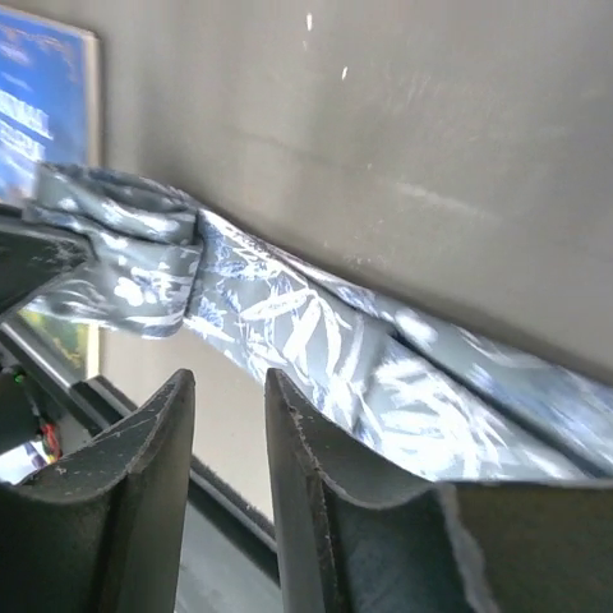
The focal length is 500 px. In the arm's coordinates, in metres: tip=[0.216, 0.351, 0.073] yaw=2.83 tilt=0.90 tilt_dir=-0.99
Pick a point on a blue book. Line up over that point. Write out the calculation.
Blue book: at (32, 67)
Spot straight below the gripper: (324, 333)
Error right in the picture ≈ -0.192 m
Error up in the picture ≈ 0.099 m
Picture right, in the arm's axes = (cos(yaw), sin(yaw)) = (cos(2.83), sin(2.83)) = (-0.952, 0.307)
Picture up, in the arm's axes = (-sin(yaw), cos(yaw)) = (-0.307, -0.952)
Move = error right · picture right + error up · picture up = -0.192 · (-0.952, 0.307) + 0.099 · (-0.307, -0.952) = (0.152, -0.153) m
Goal = tip + move = (0.216, 0.351) + (0.152, -0.153) = (0.368, 0.198) m
Length of the move = √(0.152² + (-0.153)²) = 0.216 m
Lined up already (within 0.02 m)? 0.216 ≥ 0.02, so no
